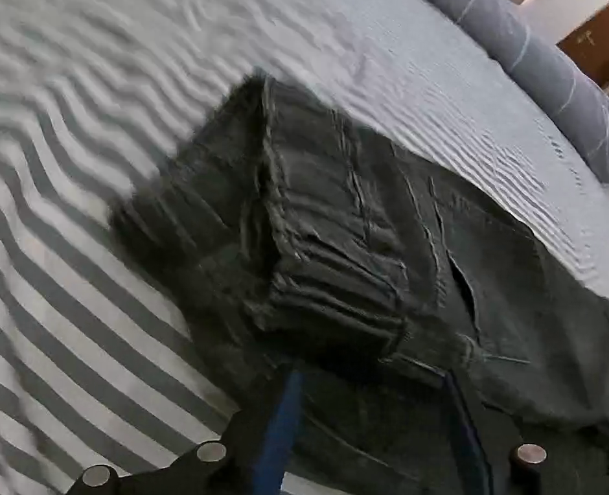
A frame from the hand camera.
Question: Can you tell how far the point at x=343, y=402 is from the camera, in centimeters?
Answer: It's about 16.0 cm away.

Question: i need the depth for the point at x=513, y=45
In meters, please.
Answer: Looks like 0.820 m.

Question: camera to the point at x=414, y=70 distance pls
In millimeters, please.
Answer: Somewhere near 434 mm.

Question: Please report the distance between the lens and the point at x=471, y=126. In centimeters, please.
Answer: The point at x=471, y=126 sits about 44.4 cm away.

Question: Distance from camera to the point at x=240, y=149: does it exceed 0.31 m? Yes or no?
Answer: no

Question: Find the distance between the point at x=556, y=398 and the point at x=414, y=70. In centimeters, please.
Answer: ~38.9 cm

